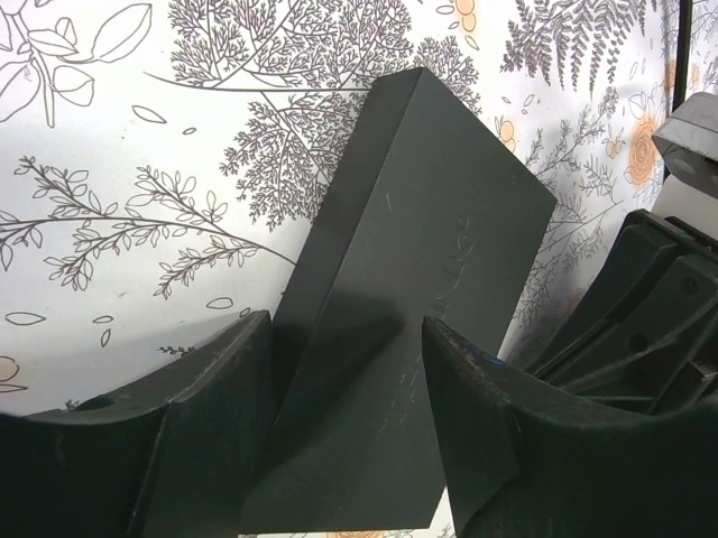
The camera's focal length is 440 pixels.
Prompt: Can you tell if the spot at pixel (x=590, y=243) is closer to the camera than the spot at pixel (x=320, y=163)?
Response: Nope.

Prompt: Tell me how far it is between the spot at pixel (x=590, y=243) and the spot at pixel (x=120, y=283).
Response: ~26.8 cm.

Prompt: how far away is the spot at pixel (x=339, y=212) from the camera in this shot
Response: ~14.5 cm.

